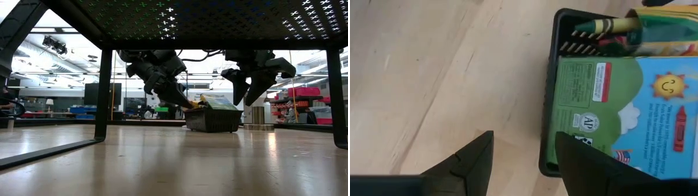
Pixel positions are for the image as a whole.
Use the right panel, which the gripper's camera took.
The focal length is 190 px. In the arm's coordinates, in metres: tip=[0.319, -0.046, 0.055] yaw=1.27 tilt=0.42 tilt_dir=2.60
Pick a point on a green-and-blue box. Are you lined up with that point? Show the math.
Green-and-blue box: pixel (617, 110)
Spot straight below the gripper: (514, 129)
Offset right in the image: about 0.052 m
Offset up in the image: about 0.016 m
Image right, in the arm's axes = (cos(yaw), sin(yaw)) = (cos(1.27), sin(1.27)) = (0.296, 0.955)
Image up, in the arm's axes = (-sin(yaw), cos(yaw)) = (-0.955, 0.296)
Move = offset right * image right + offset up * image up = 0.052 * (0.296, 0.955) + 0.016 * (-0.955, 0.296) = (0.000, 0.054) m
New position = tip + move = (0.319, -0.046) + (0.000, 0.054) = (0.319, 0.008) m
Distance to move = sqrt(0.000^2 + 0.054^2) = 0.054 m
Lined up (within 0.02 m)? 0.054 >= 0.02, so no
